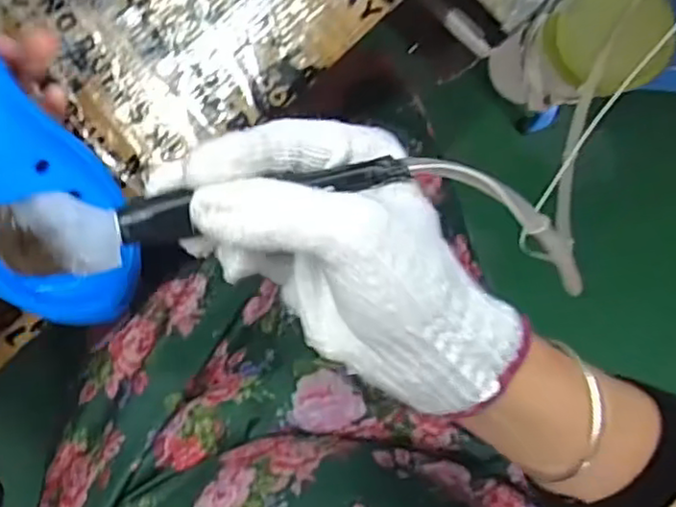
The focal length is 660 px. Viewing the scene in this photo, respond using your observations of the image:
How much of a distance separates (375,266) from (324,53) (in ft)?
0.586

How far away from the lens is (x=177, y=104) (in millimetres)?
364

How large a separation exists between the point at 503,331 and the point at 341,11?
20.4 cm

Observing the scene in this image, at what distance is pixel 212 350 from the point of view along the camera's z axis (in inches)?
18.27

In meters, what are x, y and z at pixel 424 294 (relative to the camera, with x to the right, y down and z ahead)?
(0.030, 0.014, 0.257)

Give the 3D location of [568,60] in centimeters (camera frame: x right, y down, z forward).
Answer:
(14.5, -12.6, 44.3)

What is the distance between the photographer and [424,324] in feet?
0.863

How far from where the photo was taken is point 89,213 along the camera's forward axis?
23.7cm

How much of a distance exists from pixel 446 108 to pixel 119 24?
848 mm

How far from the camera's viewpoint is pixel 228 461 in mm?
405

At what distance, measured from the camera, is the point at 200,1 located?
0.362 m

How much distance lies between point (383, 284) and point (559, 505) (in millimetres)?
159

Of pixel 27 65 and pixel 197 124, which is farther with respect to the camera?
pixel 197 124

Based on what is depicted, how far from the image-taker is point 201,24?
363 millimetres

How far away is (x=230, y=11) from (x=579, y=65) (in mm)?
226

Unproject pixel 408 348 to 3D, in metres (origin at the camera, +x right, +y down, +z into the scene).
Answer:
(0.025, 0.035, 0.270)

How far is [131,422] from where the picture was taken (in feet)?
1.382

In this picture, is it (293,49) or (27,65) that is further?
(293,49)

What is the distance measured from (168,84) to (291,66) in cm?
7.2

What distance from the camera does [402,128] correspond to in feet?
1.881
